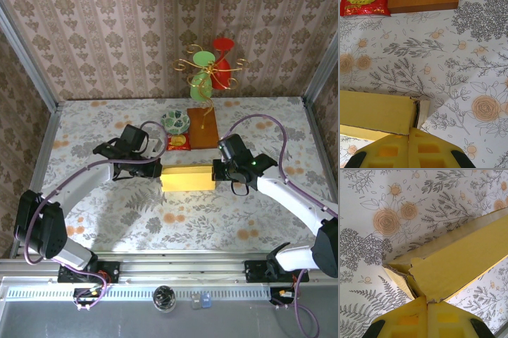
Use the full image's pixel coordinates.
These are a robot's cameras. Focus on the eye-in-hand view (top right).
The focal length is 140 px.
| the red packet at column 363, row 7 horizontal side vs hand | left |
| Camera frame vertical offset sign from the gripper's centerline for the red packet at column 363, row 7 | up |
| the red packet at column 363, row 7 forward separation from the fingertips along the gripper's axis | 8.7 in |
